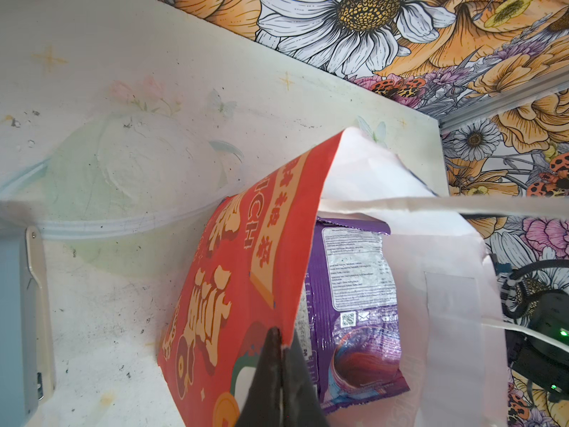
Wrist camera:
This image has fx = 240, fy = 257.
additional distance the spot at pixel (118, 245) beyond the spot at pixel (357, 396)	7.6 cm
additional distance the spot at pixel (422, 264) beyond the purple packet located at (352, 295)	3.1 cm
additional distance the spot at pixel (387, 38) beyond the spot at pixel (11, 376)	26.6 cm
additional distance the spot at pixel (552, 226) beyond the spot at pixel (25, 241)	41.8 cm
